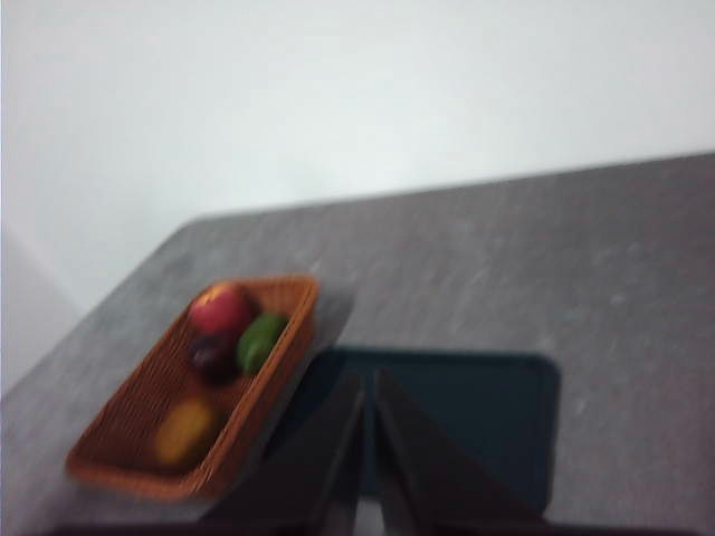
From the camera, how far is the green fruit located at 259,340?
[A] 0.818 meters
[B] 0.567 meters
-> [B] 0.567 meters
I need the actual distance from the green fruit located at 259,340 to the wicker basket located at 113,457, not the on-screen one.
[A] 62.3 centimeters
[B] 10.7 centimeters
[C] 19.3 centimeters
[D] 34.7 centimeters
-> [C] 19.3 centimeters
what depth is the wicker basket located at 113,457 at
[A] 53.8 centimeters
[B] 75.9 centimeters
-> [A] 53.8 centimeters
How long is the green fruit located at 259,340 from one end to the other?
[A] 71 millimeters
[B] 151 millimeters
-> [A] 71 millimeters
